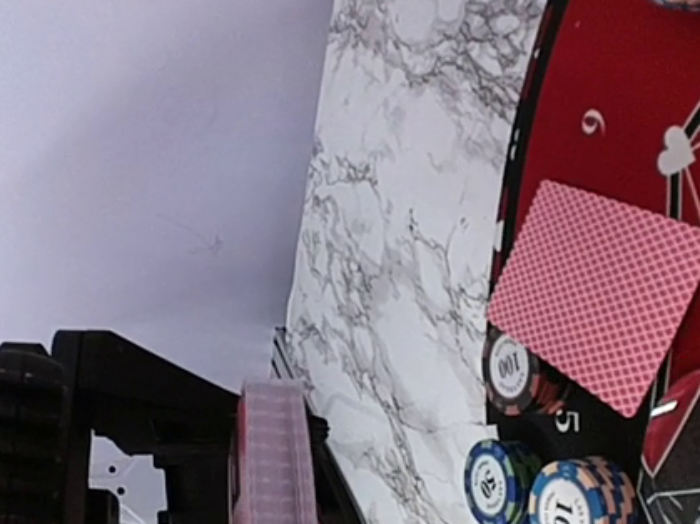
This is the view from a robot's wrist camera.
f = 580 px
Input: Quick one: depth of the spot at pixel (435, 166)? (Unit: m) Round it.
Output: 0.33 m.
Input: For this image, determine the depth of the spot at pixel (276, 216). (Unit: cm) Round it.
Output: 64 cm.
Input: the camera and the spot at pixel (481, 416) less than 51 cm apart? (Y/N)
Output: Y.
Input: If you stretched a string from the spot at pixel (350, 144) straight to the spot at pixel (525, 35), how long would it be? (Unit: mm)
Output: 236 mm.
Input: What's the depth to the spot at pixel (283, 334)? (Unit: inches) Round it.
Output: 26 in.
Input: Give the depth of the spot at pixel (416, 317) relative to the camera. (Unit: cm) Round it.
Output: 34 cm.
